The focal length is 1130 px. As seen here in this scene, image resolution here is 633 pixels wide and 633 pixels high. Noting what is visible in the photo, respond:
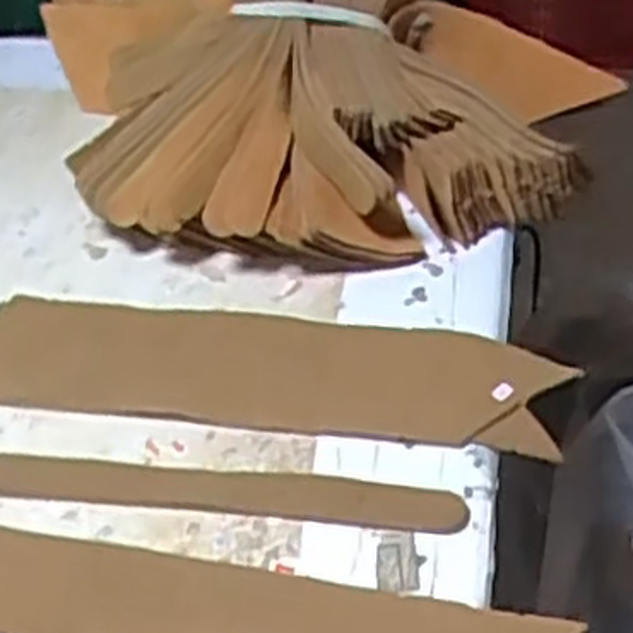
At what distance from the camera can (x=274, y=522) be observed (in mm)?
402

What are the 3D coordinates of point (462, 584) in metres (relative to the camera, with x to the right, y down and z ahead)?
(0.049, 0.090, 0.380)

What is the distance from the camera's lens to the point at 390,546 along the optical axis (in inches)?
15.37

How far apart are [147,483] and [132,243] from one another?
0.433 feet

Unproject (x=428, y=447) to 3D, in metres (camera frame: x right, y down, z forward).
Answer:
(0.041, 0.048, 0.418)

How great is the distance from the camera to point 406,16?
0.535 metres

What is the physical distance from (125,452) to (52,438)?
3.0 cm

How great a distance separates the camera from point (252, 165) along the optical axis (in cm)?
47.1

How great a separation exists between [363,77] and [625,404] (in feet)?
0.883

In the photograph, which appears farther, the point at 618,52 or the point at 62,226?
the point at 618,52

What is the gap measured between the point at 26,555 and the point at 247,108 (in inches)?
7.89

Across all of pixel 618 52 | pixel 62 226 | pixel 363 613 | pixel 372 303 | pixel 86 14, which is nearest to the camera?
pixel 363 613

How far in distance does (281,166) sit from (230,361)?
85mm

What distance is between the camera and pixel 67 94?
23.79 inches

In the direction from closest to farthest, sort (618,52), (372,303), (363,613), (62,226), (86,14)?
(363,613), (372,303), (62,226), (86,14), (618,52)

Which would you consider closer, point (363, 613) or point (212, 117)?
point (363, 613)

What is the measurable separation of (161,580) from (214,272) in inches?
5.99

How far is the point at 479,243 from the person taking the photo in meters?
0.490

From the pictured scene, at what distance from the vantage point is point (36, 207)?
53.8 cm

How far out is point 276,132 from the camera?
0.477 meters

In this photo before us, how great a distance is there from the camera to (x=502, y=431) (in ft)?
1.371

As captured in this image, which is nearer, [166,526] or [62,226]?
[166,526]

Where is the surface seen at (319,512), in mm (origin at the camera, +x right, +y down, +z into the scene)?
(1, 69, 403)
